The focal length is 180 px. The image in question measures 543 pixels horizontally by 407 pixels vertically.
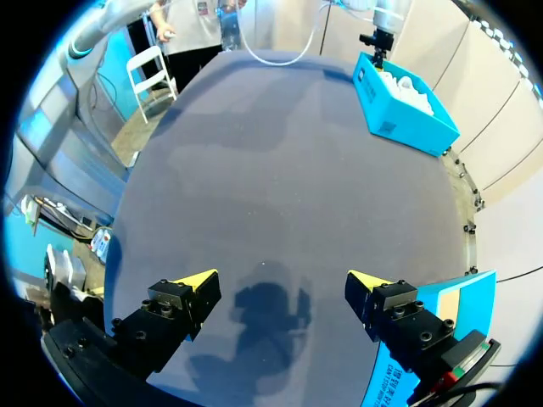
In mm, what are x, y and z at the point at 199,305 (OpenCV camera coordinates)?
(-44, 51, 76)

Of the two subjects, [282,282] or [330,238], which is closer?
[282,282]

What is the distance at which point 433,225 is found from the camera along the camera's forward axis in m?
0.343

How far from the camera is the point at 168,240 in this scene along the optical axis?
29.9 centimetres

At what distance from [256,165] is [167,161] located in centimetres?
23.1

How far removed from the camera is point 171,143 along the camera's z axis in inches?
15.13

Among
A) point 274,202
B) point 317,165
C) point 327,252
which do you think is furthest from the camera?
point 317,165

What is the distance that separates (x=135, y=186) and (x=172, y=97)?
208.4 cm

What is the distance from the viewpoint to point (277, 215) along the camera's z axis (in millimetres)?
331

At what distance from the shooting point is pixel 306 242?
0.316 metres

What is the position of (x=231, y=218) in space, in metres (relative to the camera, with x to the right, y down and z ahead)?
(-0.098, 0.018, 0.324)

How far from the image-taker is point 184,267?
28.4 centimetres

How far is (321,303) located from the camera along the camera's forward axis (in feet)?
0.911

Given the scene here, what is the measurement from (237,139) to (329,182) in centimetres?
23.6

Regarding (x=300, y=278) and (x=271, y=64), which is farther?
(x=271, y=64)

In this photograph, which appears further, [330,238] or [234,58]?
[234,58]

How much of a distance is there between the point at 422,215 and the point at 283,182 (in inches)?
14.07

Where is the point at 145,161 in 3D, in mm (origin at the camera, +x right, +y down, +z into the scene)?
(-370, -126, 362)

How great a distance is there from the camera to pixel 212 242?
1.003 feet

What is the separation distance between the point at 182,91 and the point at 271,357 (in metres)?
0.815

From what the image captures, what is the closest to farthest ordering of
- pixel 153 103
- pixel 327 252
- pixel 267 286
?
1. pixel 267 286
2. pixel 327 252
3. pixel 153 103

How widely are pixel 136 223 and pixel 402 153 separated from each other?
2.351ft

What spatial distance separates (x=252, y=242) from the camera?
310mm
